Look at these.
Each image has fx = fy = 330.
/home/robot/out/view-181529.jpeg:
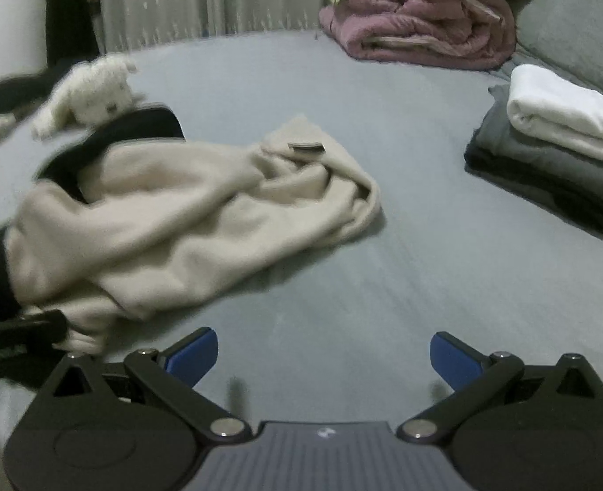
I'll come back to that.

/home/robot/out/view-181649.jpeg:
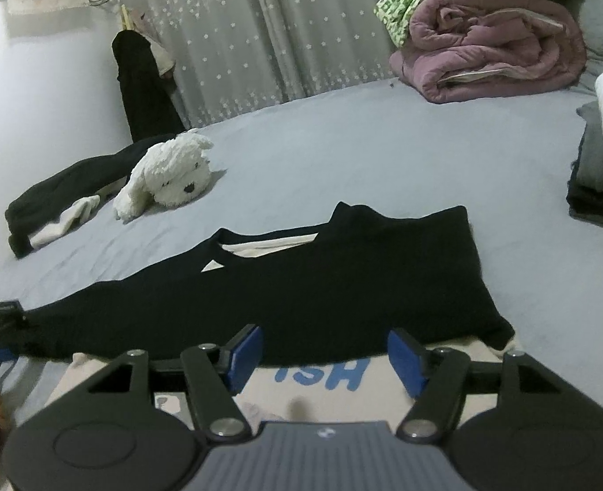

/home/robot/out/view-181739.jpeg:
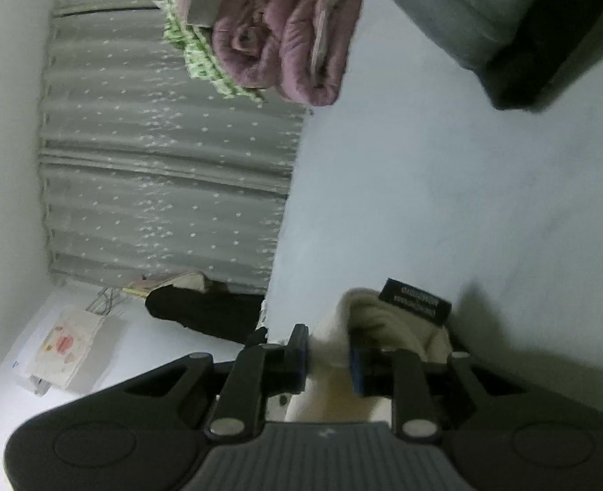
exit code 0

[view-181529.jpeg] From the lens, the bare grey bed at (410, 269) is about 21.7 cm away.
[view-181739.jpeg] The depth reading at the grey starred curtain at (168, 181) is 226.6 cm.
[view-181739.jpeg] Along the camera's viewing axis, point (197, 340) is 251.9 cm out.
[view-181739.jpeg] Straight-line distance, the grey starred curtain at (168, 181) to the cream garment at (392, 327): 242.2 cm.
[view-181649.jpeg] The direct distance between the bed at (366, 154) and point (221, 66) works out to 214.8 cm.
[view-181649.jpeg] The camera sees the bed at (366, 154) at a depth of 49.1 cm.
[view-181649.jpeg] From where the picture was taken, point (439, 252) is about 22.3 cm away.
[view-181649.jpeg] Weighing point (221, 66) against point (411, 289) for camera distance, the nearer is point (411, 289).
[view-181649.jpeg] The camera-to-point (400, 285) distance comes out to 20.6 cm.
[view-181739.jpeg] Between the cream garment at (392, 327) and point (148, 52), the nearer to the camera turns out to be the cream garment at (392, 327).
